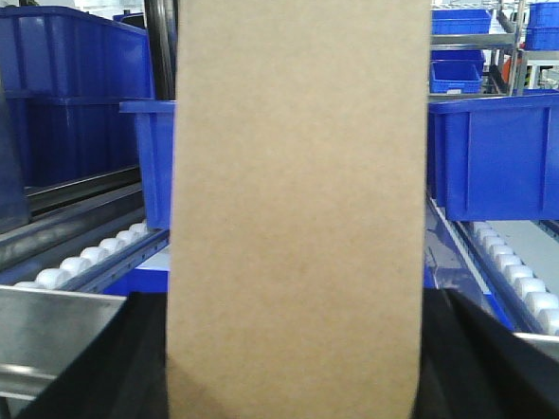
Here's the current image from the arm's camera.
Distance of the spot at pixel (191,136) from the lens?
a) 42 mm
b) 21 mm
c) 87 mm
c
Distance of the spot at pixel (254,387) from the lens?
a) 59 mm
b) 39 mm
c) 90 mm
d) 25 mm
c
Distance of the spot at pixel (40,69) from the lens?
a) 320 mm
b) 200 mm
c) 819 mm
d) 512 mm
c
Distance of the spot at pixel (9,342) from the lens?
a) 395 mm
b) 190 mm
a
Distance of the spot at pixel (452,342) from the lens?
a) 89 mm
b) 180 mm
a
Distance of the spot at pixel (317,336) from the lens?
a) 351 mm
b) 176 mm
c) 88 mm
c
